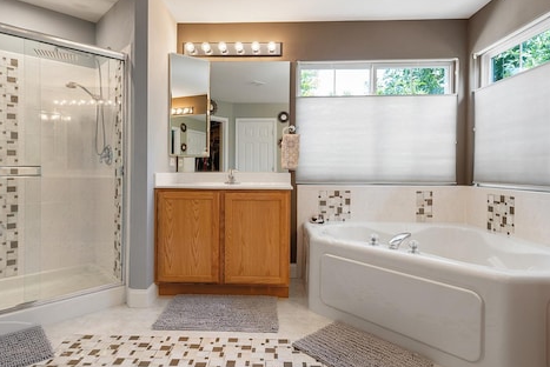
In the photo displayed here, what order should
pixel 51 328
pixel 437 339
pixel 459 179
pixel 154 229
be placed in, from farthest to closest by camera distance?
pixel 459 179, pixel 154 229, pixel 51 328, pixel 437 339

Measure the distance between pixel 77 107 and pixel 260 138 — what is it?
1558 mm

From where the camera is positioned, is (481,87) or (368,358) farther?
(481,87)

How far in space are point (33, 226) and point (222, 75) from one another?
6.47ft

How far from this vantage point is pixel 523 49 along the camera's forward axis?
7.66 feet

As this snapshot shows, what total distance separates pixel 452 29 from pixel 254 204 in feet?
8.08

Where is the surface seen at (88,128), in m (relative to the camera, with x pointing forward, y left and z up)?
(2.47, 1.52, 0.46)

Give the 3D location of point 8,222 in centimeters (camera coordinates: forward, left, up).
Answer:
(226, 195, -28)

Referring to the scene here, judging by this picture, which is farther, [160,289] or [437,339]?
[160,289]

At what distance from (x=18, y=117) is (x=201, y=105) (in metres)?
1.38

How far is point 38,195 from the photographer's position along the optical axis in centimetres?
236

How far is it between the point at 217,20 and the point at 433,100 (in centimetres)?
219

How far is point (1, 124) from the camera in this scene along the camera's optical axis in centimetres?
216

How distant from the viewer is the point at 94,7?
102 inches

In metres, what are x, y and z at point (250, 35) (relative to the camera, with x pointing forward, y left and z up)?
(2.90, 0.24, 1.45)

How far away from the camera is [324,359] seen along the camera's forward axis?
1.77m

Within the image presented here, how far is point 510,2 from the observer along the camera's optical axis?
2.30m

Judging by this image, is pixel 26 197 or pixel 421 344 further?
pixel 26 197

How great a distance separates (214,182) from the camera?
2.96 meters

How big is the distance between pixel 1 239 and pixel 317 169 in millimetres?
2568

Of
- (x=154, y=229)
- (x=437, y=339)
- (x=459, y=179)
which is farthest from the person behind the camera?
(x=459, y=179)

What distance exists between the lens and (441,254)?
9.05ft

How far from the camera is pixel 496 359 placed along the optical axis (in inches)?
61.6
